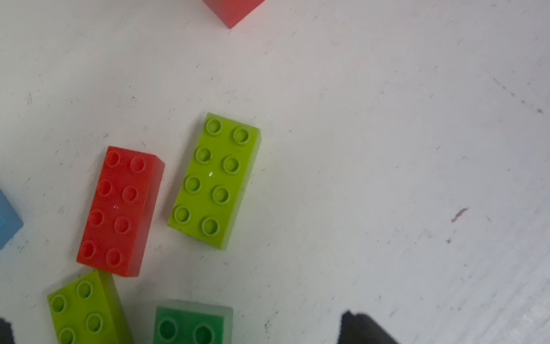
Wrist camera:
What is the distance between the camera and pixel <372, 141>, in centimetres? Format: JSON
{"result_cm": 23.3}
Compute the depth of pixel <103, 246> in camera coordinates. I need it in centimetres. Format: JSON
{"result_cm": 20.2}
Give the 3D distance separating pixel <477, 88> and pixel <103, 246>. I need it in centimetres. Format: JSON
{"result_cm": 22.0}
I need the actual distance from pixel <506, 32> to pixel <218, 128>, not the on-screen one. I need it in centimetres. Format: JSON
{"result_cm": 17.0}
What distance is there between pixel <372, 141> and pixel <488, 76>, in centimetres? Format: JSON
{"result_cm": 7.1}
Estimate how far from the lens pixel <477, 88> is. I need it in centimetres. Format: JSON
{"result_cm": 23.9}
